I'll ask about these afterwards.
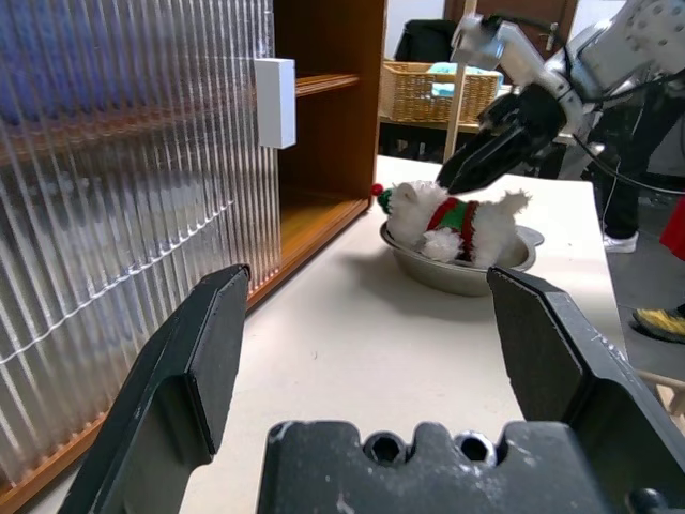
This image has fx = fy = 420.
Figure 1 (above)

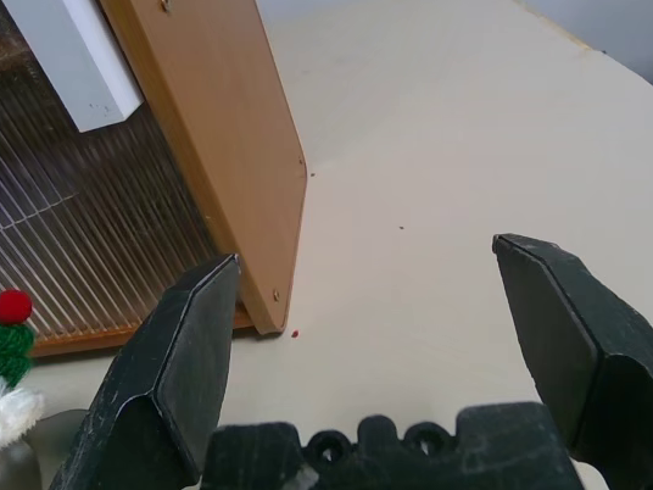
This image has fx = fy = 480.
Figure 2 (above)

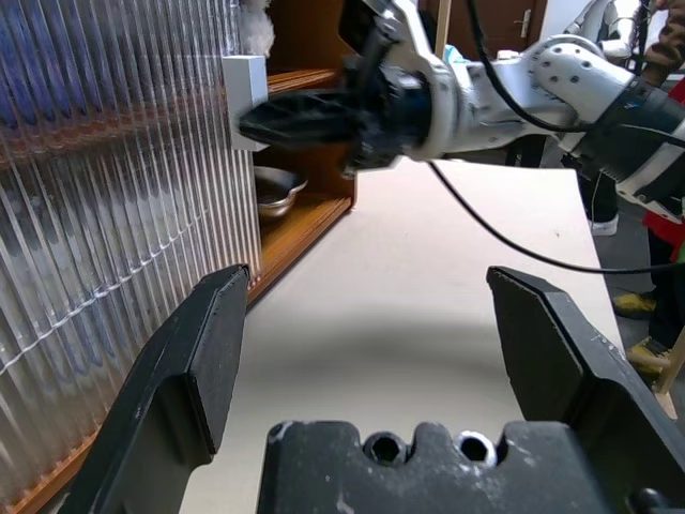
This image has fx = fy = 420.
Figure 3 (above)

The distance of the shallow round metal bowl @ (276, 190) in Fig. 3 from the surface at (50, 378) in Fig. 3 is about 32.4cm.
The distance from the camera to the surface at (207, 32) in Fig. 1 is 24.6cm.
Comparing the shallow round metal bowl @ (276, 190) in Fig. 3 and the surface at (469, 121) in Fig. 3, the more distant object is the shallow round metal bowl @ (276, 190) in Fig. 3.
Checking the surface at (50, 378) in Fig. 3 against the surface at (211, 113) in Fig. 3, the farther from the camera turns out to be the surface at (211, 113) in Fig. 3.
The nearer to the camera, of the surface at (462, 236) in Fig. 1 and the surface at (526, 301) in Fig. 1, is the surface at (526, 301) in Fig. 1.
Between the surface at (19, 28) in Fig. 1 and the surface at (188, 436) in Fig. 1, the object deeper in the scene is the surface at (19, 28) in Fig. 1.
